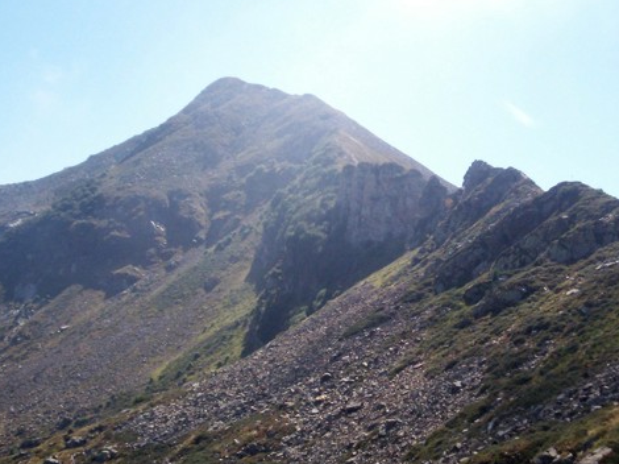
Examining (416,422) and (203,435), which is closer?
(416,422)

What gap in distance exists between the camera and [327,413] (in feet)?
236

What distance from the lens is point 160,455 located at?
252 ft

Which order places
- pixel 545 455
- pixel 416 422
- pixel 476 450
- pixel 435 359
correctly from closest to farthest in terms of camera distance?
1. pixel 545 455
2. pixel 476 450
3. pixel 416 422
4. pixel 435 359

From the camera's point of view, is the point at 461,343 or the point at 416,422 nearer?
the point at 416,422

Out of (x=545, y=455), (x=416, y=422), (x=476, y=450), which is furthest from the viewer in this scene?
(x=416, y=422)

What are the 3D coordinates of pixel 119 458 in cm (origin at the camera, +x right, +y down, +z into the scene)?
(-2214, 2678, 7878)

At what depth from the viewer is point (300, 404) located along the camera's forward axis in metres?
77.4

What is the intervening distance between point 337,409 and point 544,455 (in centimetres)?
3450

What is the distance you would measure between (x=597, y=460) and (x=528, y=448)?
11.4m

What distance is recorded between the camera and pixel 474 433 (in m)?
53.3

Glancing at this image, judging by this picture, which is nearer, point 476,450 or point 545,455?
point 545,455

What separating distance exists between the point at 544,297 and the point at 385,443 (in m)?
30.3

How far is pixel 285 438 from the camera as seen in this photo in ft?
228

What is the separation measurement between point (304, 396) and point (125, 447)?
2279 centimetres

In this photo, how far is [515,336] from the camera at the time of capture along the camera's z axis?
228 ft

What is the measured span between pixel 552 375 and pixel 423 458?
1474cm

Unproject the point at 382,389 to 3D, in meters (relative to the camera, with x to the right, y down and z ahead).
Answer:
(8.54, 18.17, 72.94)

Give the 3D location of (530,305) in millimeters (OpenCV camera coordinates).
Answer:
(27554, 9179, 76903)

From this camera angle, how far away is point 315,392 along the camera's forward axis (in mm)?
79501

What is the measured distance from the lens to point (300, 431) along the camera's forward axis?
69810 millimetres

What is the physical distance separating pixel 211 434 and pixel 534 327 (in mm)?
39968

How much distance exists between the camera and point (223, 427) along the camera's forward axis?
78986 millimetres
